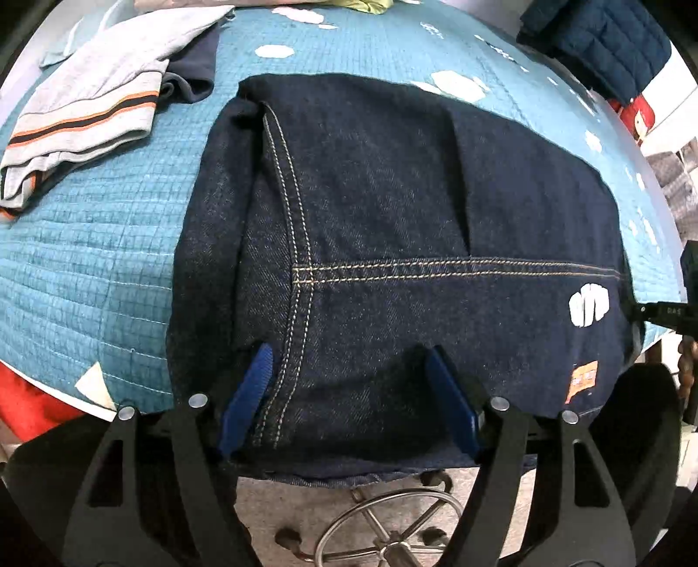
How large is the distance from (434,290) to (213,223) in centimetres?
11.1

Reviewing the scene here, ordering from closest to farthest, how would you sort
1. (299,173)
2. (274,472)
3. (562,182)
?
(274,472), (299,173), (562,182)

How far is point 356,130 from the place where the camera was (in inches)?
5.23

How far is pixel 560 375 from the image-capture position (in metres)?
0.125

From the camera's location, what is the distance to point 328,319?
112 mm

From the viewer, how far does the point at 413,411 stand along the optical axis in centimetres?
10.8

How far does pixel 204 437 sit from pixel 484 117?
9.21 inches

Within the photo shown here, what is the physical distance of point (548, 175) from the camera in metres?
0.154

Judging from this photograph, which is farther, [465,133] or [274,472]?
[465,133]

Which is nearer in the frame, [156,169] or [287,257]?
[287,257]

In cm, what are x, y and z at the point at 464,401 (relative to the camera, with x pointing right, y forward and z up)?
(3.7, 7.4, -3.9)

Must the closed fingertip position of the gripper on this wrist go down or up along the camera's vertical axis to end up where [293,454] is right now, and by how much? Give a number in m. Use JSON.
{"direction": "down", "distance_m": 0.040}

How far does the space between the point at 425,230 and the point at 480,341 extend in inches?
2.47

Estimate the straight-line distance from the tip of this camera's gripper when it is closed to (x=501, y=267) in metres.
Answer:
0.095

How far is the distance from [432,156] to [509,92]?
36.6 cm

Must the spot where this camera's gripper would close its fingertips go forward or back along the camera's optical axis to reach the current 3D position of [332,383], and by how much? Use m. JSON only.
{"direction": "back", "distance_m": 0.024}

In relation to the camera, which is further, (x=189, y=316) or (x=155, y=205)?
(x=155, y=205)

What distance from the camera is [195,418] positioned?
0.059 metres

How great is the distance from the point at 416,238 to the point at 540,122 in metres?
0.410

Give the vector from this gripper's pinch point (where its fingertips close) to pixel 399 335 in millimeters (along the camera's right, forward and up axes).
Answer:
(23, -15, 11)

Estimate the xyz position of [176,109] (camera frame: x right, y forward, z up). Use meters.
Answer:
(-0.146, 0.156, 0.146)

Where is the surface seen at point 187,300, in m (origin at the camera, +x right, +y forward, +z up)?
(-0.074, 0.107, -0.009)

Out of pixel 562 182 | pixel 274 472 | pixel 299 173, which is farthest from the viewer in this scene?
pixel 562 182

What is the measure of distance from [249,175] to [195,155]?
2.53 inches

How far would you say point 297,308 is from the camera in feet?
0.362

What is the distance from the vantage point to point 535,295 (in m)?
0.132

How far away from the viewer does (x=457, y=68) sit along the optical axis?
11.08 inches
